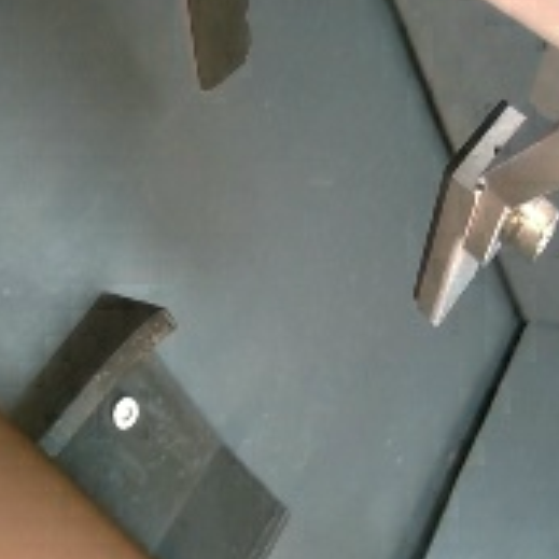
Depth order question: does the spot at (379, 340) come after the spot at (37, 324) going away from the camera? (Y/N)
=> Y
Say how far the spot at (8, 315) is from the spot at (273, 75). Measure in cm.
=> about 15.0 cm
The spot at (269, 515) to the spot at (140, 179), how far in cm?
=> about 12.6 cm
Okay, the spot at (8, 315) versus the spot at (273, 75): which one's closer to the camera?
=> the spot at (8, 315)
Do you think the spot at (405, 205) or the spot at (269, 515) is closer to the camera?
=> the spot at (269, 515)
What's the straight distance from the spot at (379, 340) over to the spot at (37, 324) in cm?
=> about 18.8 cm
